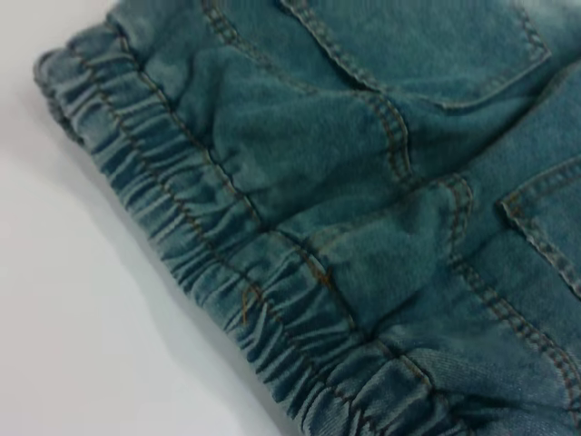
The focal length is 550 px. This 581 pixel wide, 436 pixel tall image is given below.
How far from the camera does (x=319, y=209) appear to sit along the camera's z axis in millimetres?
250

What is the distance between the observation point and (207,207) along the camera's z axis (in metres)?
0.245

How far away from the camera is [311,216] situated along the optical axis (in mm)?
249

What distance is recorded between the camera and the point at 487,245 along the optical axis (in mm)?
260

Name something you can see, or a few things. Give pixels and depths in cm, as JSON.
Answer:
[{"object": "gathered elastic waistband", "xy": [228, 282], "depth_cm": 23.3}]

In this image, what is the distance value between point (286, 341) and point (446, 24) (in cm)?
20.5

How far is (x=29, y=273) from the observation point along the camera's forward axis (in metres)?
0.237

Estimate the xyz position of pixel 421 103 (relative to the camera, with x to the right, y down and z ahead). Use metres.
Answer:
(0.069, -0.059, 0.281)

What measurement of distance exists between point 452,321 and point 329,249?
62 millimetres

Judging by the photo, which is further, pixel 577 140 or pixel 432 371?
pixel 577 140

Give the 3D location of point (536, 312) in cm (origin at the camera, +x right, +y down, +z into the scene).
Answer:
(11.1, 4.1, 24.7)

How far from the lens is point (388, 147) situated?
265 mm

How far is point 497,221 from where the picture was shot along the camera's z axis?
0.264m

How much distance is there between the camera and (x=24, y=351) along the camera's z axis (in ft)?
0.736

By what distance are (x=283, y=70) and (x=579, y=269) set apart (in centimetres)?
17.1

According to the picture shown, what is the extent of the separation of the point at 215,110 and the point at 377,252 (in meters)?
0.102

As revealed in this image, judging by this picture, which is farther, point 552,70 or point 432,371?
point 552,70
